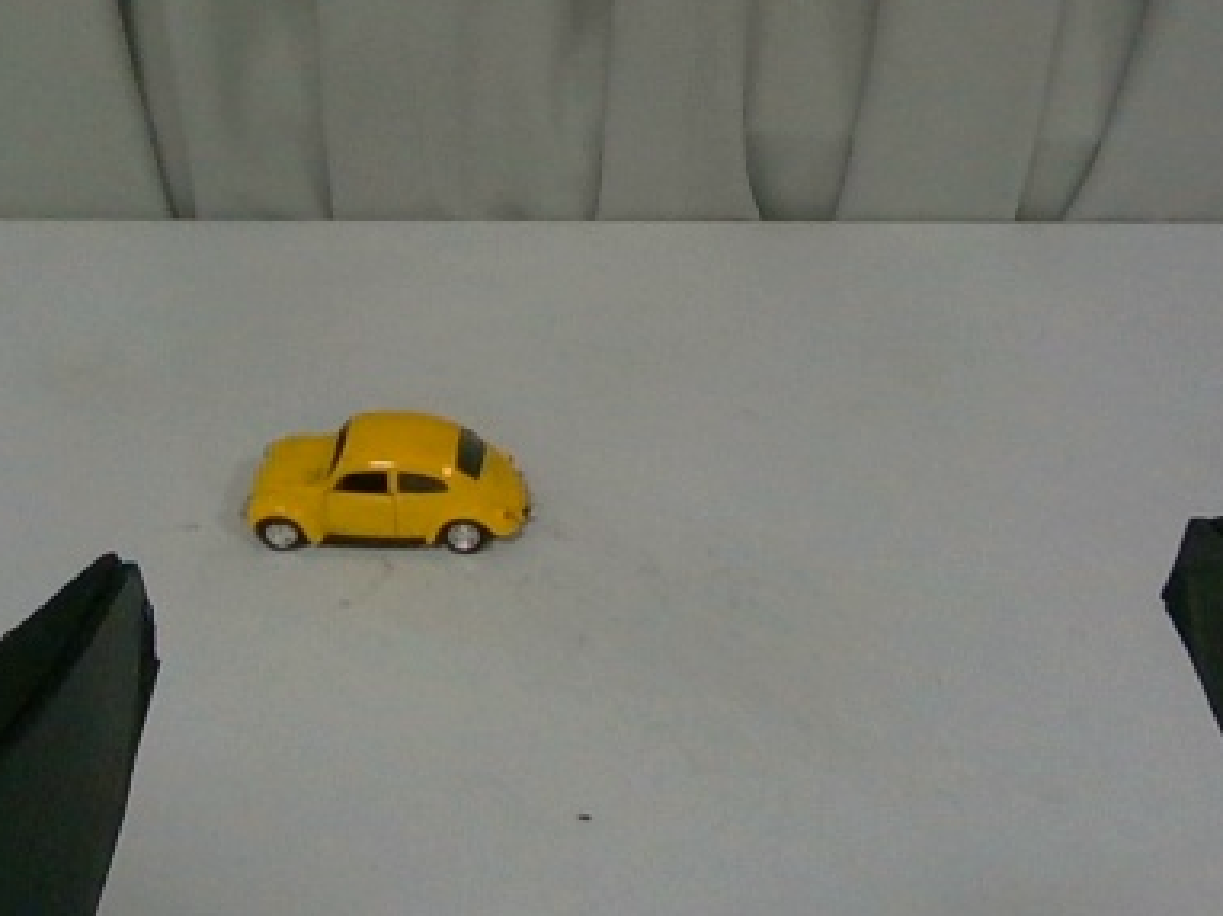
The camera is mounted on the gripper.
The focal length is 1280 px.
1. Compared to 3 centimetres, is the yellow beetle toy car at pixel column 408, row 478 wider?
yes
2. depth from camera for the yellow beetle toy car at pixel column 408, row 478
Maybe 43.8 centimetres.
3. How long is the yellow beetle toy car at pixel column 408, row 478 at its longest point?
Approximately 9.6 centimetres.
